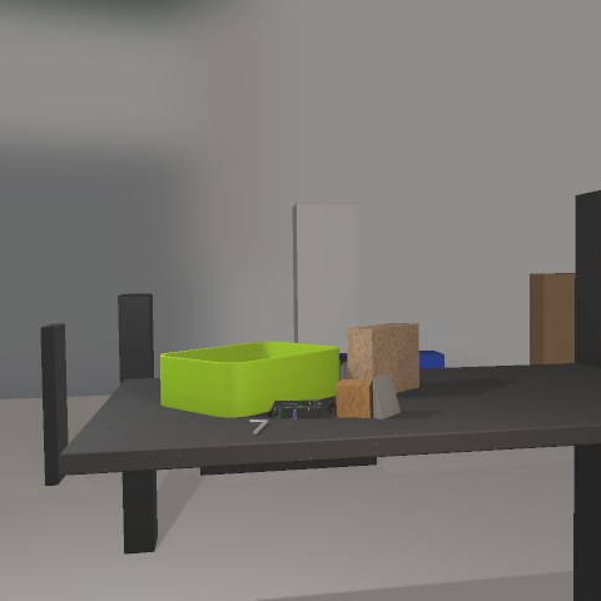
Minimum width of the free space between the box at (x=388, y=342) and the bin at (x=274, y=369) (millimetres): 25
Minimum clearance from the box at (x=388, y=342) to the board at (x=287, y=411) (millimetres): 124
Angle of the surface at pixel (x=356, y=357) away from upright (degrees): 0
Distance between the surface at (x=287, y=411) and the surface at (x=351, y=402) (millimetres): 103
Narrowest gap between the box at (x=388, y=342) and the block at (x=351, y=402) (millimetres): 100
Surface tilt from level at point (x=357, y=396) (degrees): 90
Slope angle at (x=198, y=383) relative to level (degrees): 90
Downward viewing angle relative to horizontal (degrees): 2
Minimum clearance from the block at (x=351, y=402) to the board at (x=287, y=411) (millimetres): 25
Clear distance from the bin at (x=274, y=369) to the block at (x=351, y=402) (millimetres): 96
